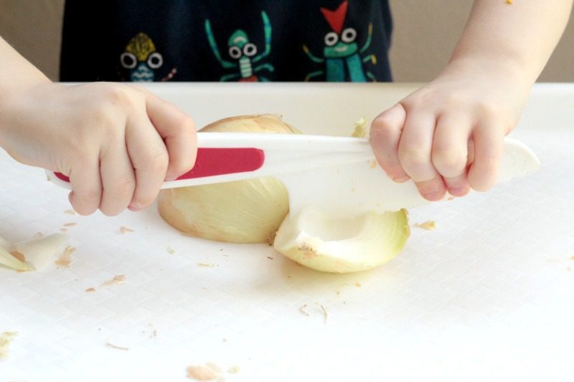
Query: Sanity check: how long is the red knife handle located at (218, 162) really?
Result: 0.110 m.
Query: From this vantage point, how far off is the red knife handle located at (218, 162)?
Result: 0.660 m.
